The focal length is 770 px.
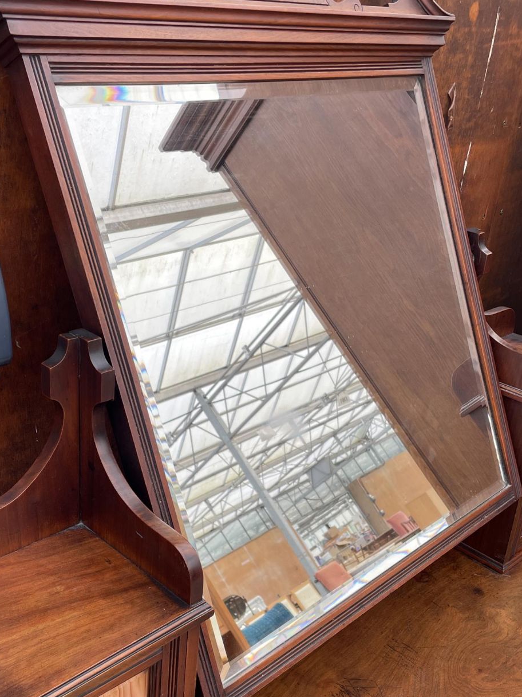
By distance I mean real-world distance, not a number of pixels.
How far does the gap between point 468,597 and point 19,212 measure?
1178 mm

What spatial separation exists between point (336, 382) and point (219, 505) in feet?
1.22

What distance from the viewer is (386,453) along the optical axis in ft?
4.62

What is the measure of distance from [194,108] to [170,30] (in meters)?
0.11

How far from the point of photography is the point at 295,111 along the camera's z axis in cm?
134

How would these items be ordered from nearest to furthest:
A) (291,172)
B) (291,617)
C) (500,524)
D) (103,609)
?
(103,609) → (291,617) → (291,172) → (500,524)

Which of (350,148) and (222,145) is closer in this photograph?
(222,145)

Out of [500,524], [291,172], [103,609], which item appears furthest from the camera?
[500,524]

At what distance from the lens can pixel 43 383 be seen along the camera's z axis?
977 mm

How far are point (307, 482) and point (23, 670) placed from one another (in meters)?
0.56

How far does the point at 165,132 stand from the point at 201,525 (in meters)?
0.57

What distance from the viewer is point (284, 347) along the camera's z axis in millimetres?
1298

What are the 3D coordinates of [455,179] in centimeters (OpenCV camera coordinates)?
(48, -41, 192)

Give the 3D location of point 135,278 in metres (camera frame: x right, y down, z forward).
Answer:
(-0.17, -0.09, 1.07)

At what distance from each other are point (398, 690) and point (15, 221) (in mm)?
1026

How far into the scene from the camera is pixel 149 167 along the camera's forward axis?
1121 mm

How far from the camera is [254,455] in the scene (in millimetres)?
1194

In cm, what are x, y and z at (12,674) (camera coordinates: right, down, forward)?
(-27, 36, 82)

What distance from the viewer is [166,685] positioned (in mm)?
940

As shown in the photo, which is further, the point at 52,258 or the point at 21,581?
the point at 52,258

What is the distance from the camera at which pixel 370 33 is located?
55.4 inches

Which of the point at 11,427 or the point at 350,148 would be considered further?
the point at 350,148

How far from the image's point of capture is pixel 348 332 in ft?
4.73
